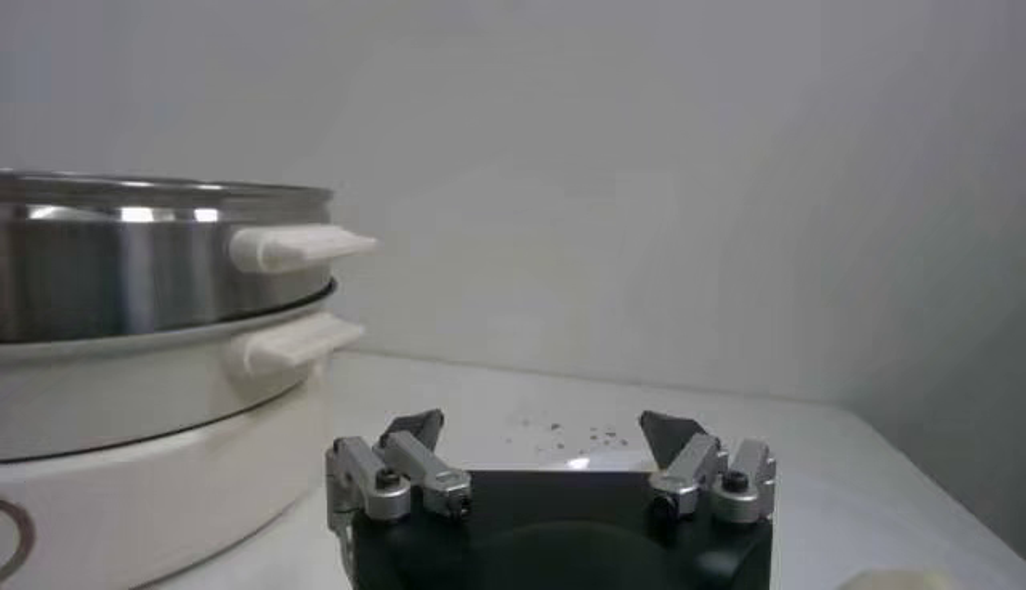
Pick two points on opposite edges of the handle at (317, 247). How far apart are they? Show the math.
Actual span ≈ 9.1 cm
Edges: (229, 251), (374, 245)
Apparent span = √((374 - 229)² + (251 - 245)²) = 145 px
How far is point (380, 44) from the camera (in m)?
0.640
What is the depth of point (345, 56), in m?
0.651
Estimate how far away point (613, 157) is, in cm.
61.2
